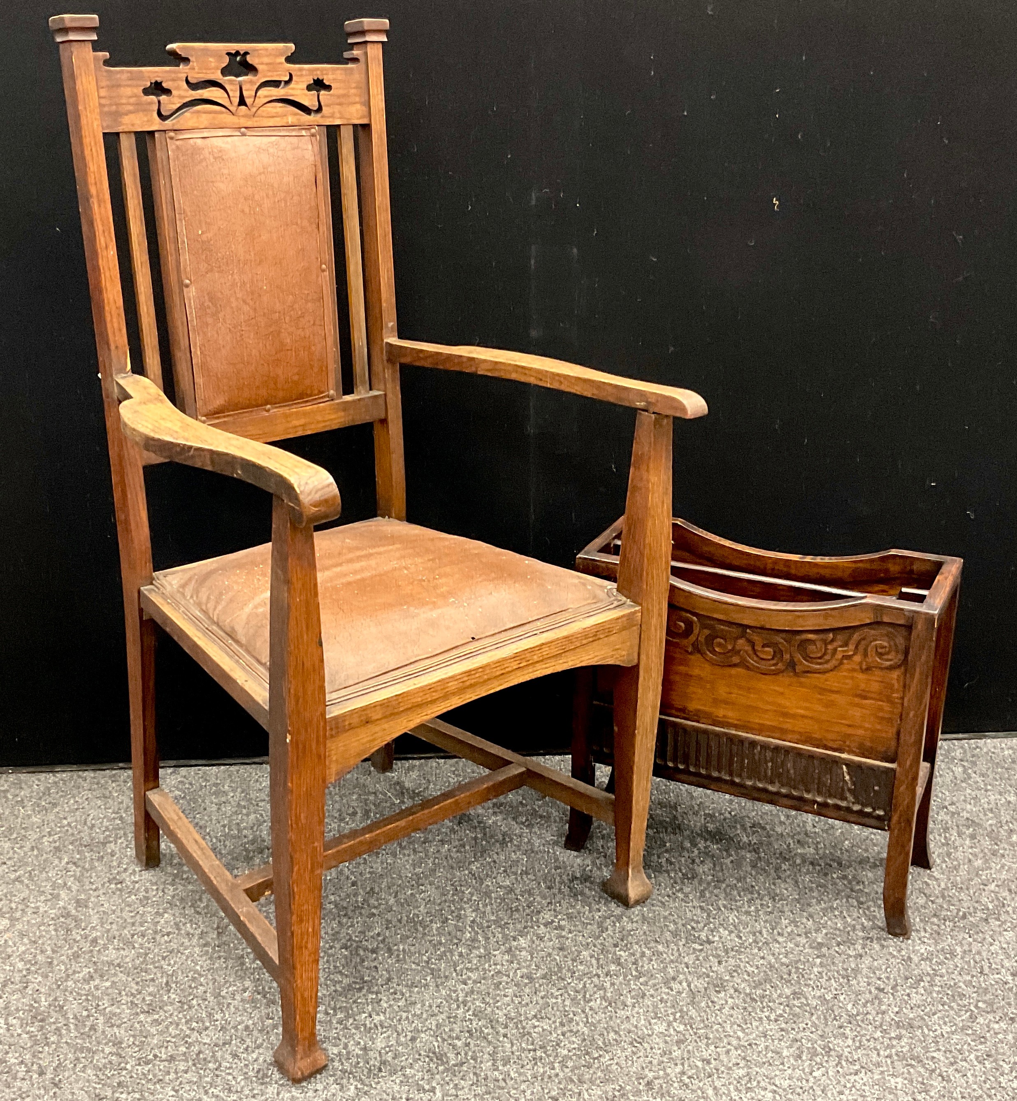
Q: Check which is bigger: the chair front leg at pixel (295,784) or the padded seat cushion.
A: The chair front leg
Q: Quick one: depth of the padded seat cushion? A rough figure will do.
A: Around 2.0 metres
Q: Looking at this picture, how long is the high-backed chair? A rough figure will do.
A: Around 1.2 metres
